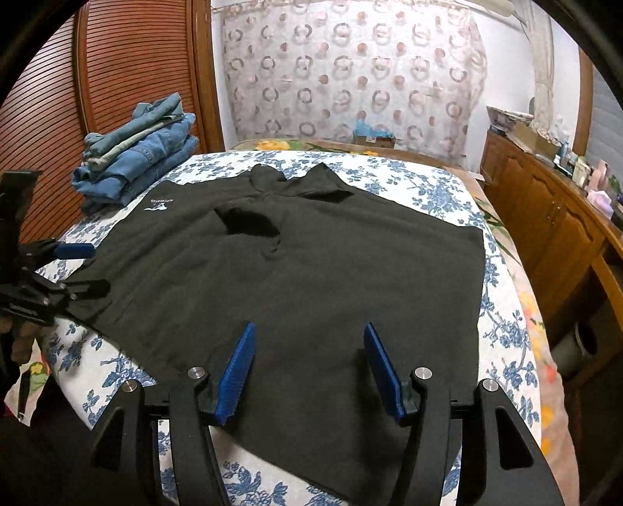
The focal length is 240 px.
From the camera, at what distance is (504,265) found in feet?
0.580

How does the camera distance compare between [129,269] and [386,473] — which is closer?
[386,473]

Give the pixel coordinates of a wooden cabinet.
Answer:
(545, 218)

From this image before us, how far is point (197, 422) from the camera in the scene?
0.054 meters

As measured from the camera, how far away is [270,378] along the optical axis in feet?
0.389

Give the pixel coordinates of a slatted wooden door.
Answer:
(117, 70)

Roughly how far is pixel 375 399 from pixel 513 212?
1672 millimetres

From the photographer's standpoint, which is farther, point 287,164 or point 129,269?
point 287,164

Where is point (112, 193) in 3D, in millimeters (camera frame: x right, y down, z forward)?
(-289, -113, 269)

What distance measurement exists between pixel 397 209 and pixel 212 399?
0.223m

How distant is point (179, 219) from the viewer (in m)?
0.214

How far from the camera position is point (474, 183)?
3.363 feet

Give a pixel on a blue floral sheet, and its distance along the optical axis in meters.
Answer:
(428, 187), 0.282 meters

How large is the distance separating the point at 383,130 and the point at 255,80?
1.199m

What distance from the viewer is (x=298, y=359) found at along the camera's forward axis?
5.00 inches

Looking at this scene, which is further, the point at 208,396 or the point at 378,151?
the point at 378,151

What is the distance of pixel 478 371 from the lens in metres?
0.112

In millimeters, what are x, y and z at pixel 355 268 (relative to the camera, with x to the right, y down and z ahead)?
(33, -1, 174)

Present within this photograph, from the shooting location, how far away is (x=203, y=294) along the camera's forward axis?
0.515ft

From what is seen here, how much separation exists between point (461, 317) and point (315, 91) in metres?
2.117
